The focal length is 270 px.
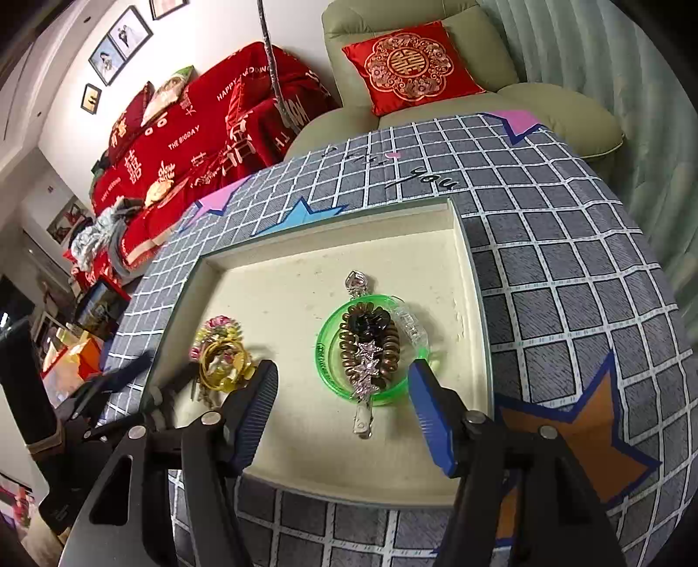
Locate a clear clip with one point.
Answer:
(407, 325)

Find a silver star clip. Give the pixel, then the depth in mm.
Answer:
(364, 380), 153 mm

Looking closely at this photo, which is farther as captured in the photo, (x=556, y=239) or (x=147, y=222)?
(x=147, y=222)

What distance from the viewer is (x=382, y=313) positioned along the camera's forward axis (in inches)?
6.83

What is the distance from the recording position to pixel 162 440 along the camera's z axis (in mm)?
65

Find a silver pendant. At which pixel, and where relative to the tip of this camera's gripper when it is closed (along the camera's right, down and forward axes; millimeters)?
[356, 279], offset (11, -51, 85)

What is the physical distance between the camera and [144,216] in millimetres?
1263

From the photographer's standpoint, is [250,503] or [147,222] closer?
[250,503]

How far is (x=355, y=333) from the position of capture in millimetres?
171

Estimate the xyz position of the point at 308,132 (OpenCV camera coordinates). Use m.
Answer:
(-0.098, -0.489, 0.682)

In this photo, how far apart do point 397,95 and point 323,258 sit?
810 mm

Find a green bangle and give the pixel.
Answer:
(327, 353)

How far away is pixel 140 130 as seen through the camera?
1.230 meters

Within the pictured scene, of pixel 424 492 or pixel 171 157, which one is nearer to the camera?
pixel 424 492

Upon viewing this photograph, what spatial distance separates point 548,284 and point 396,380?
0.136 metres

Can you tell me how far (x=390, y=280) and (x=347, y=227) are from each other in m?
0.065

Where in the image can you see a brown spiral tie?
(349, 345)

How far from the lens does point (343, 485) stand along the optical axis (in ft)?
0.451

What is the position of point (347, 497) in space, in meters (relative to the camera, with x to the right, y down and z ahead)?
(0.003, 0.098, 0.106)

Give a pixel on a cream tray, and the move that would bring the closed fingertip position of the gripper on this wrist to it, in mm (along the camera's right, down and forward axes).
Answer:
(283,284), offset (-57, -50, 127)

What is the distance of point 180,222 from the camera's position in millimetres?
534

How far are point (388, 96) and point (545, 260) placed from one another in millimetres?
853

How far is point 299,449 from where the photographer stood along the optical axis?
0.161m
